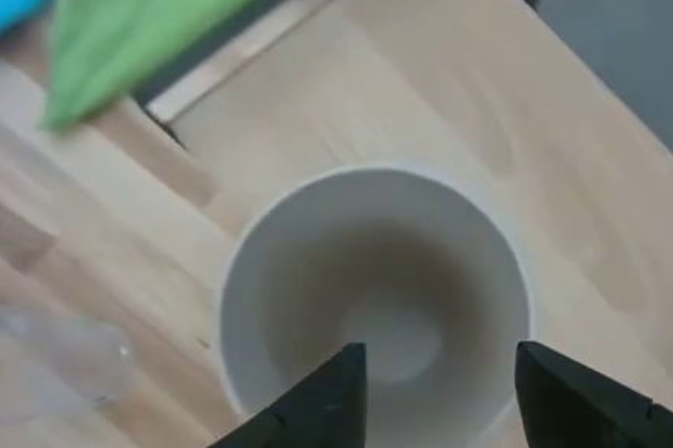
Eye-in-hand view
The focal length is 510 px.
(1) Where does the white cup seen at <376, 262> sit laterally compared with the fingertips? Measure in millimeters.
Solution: 16 mm left
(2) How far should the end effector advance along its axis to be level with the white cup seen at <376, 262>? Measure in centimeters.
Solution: 6.0 cm
